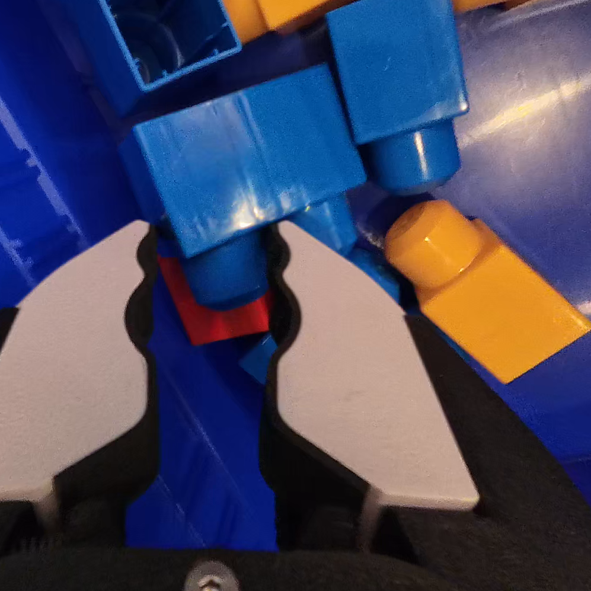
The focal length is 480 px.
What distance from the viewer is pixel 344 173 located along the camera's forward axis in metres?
0.142

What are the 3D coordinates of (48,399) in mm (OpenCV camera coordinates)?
(-39, 16, 71)

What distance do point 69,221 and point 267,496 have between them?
13.1cm

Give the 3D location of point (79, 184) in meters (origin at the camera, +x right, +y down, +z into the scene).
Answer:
(-0.073, -0.038, 0.149)

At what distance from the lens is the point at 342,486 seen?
0.227 ft

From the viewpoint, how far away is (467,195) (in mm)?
178

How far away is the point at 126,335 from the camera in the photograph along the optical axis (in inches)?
3.32

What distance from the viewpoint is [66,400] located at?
7.1 centimetres

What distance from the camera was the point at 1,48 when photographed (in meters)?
0.132

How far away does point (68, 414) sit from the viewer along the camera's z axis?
0.069m

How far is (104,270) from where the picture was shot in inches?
3.90

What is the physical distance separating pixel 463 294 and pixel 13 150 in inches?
5.71

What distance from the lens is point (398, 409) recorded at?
8.0 cm

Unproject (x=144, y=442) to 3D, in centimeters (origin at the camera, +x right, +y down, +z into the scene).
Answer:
(-2.3, 2.2, 7.1)
